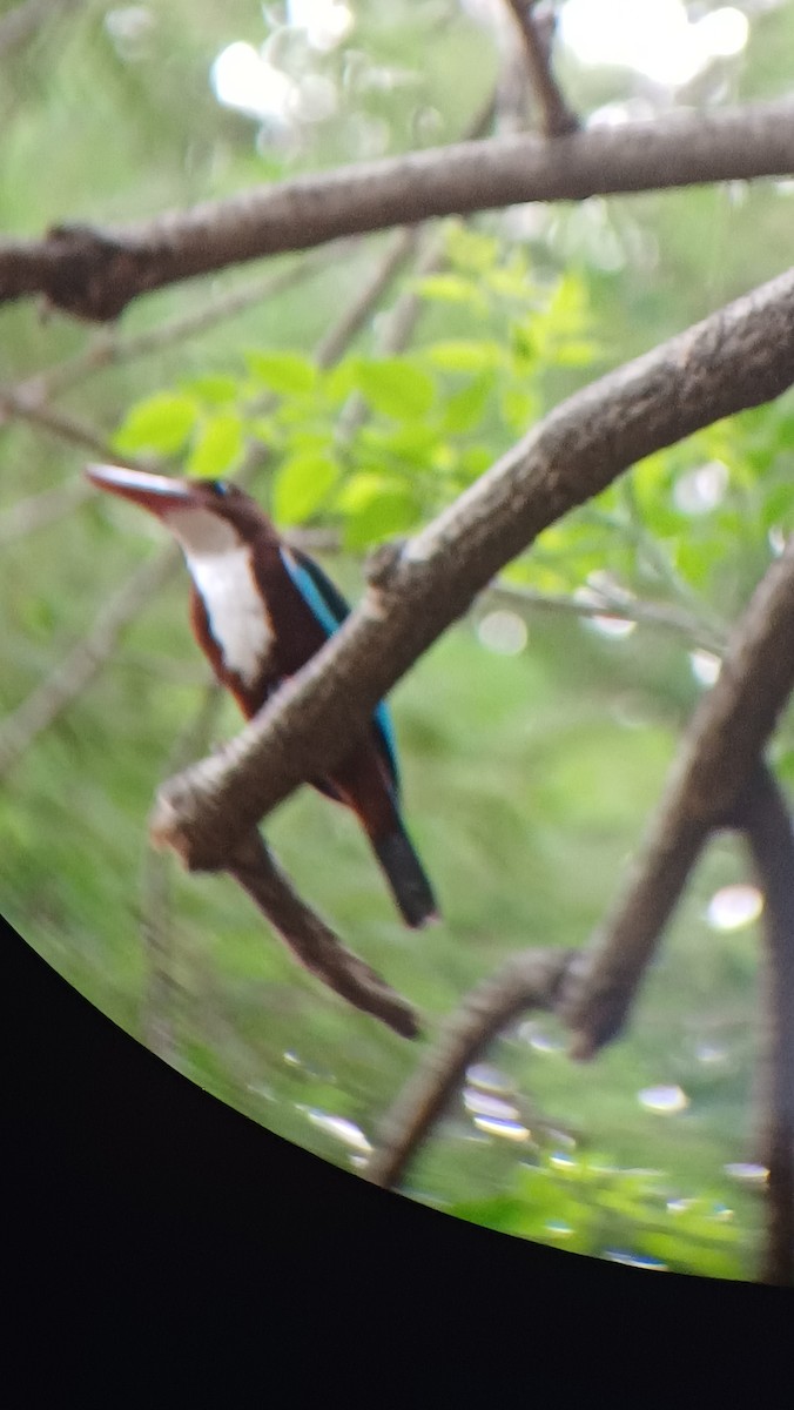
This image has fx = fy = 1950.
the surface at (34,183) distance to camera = 31.8 in
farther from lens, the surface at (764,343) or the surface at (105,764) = the surface at (105,764)
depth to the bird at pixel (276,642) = 33.5 in
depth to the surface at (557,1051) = 33.9 in
